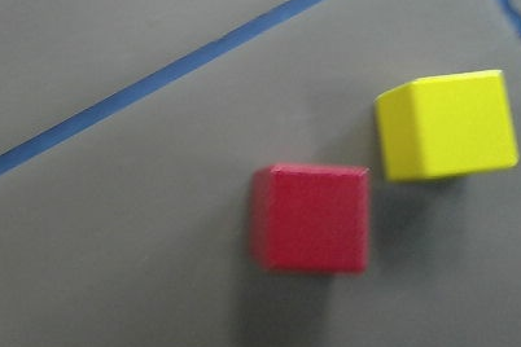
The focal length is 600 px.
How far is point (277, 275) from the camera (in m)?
0.334
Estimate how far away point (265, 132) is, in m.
0.347
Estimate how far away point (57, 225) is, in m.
0.333
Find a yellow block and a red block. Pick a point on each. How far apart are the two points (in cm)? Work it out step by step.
Yellow block: at (443, 124), depth ~ 29.9 cm
Red block: at (309, 222), depth ~ 29.2 cm
Difference in the image plane ~ 8.3 cm
Depth difference = 29.9 - 29.2 = 0.7 cm
Distance = sqrt(difference in the image plane**2 + depth difference**2) = sqrt(8.3**2 + 0.7**2) = 8.3 cm
